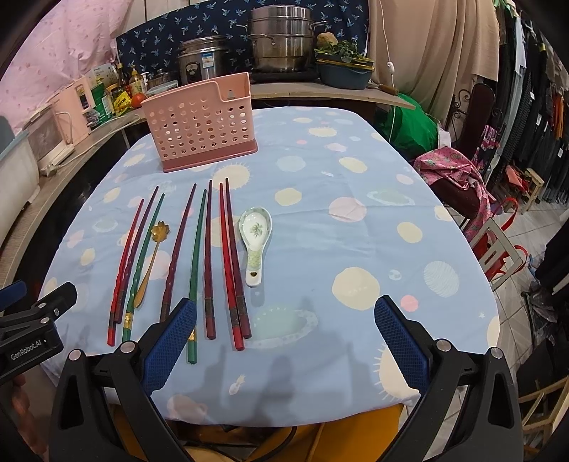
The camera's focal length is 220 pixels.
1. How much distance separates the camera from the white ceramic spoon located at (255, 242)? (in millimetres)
234 millimetres, roughly.
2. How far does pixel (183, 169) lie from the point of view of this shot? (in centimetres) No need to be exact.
It's about 36 centimetres away.
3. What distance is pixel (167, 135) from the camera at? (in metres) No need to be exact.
Roughly 0.31 metres.
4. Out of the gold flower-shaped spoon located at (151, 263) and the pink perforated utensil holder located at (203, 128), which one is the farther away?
The pink perforated utensil holder.
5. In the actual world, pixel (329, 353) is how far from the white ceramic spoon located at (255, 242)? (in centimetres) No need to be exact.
Just about 13 centimetres.
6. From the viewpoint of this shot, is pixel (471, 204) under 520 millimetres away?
no
